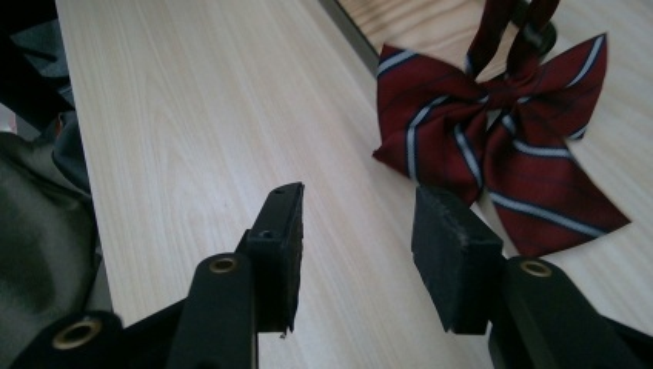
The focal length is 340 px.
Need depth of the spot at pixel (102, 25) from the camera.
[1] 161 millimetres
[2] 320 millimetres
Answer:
[2]
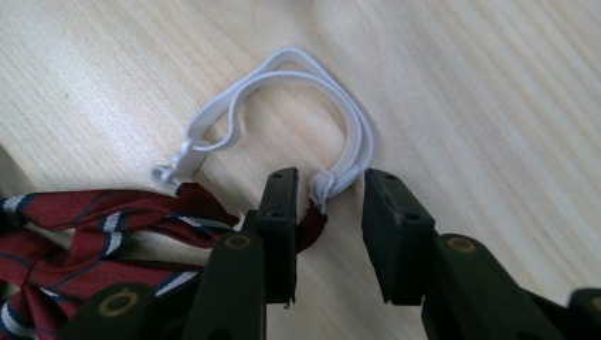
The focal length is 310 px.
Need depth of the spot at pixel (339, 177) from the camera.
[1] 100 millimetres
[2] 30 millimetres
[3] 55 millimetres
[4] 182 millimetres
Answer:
[1]
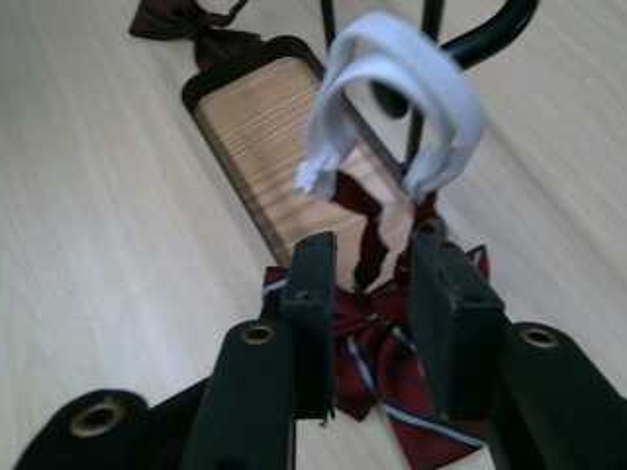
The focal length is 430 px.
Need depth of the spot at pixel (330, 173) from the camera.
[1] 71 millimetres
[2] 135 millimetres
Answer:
[2]
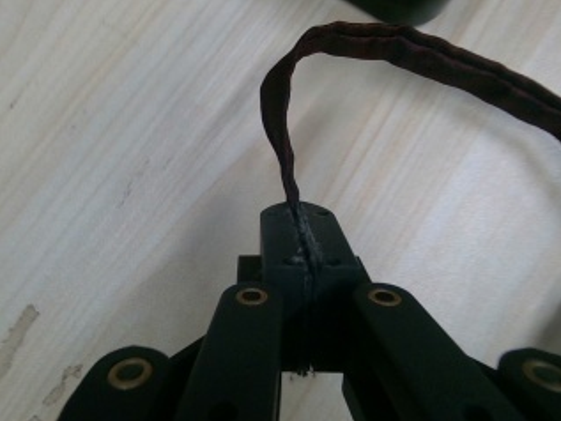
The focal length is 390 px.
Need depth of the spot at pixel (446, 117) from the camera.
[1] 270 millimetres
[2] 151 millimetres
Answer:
[2]
